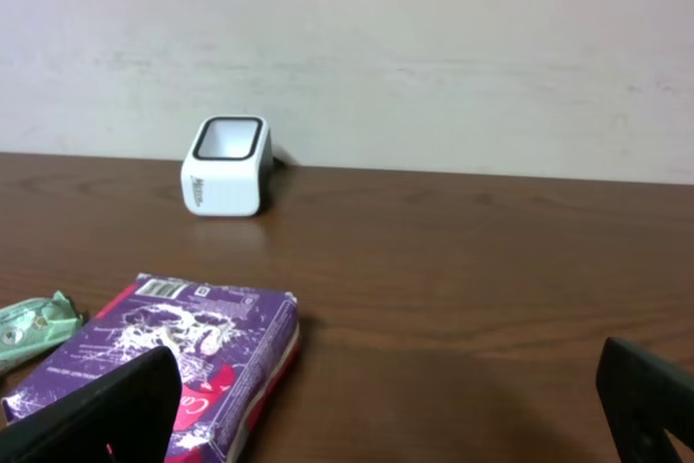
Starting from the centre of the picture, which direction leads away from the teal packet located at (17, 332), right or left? right
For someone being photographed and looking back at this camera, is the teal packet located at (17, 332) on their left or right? right
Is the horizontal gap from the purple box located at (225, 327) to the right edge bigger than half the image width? yes
